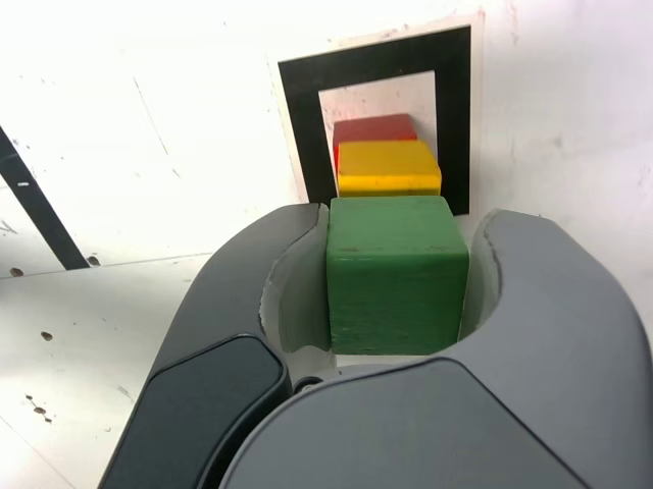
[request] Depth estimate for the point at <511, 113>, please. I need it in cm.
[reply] 21.4cm.
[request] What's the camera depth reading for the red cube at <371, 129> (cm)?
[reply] Its depth is about 20.0cm.
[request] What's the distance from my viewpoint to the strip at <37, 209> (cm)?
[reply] I'd say 26.3cm.
